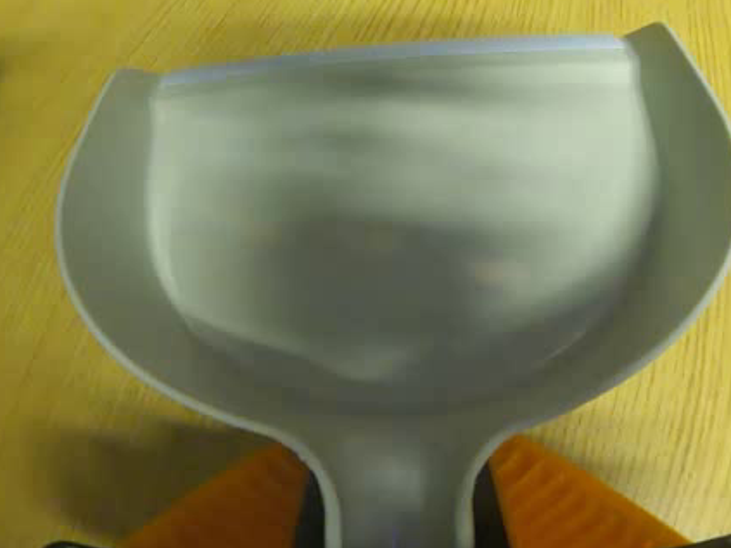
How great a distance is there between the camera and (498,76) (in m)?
0.171

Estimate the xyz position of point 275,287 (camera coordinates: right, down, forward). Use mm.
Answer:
(-27, 5, 168)

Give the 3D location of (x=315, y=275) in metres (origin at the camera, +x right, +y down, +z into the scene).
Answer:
(-0.015, 0.001, 0.167)

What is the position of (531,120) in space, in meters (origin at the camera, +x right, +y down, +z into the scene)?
(0.054, -0.056, 0.168)

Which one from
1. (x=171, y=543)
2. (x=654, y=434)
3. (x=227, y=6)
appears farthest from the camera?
(x=227, y=6)

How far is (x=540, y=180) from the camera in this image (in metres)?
0.163

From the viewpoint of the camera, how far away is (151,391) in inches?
6.33

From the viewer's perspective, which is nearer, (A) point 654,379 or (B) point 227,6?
(A) point 654,379

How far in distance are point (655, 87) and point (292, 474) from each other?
17.0 centimetres

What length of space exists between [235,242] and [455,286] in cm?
7.1

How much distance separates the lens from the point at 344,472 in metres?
0.113

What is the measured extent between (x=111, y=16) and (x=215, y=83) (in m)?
0.115

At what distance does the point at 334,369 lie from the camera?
15.6 centimetres

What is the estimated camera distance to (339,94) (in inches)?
6.98

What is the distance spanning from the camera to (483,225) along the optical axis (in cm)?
16.3

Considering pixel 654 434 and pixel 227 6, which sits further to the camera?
pixel 227 6

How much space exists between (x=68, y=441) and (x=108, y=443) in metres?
0.017

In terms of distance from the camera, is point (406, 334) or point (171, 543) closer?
point (171, 543)

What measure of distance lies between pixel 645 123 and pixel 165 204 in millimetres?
167

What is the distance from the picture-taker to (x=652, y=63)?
15.7 cm

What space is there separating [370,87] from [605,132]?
0.265 feet

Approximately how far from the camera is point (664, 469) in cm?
13.1

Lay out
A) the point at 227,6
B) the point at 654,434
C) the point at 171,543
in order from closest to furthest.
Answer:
the point at 171,543 → the point at 654,434 → the point at 227,6
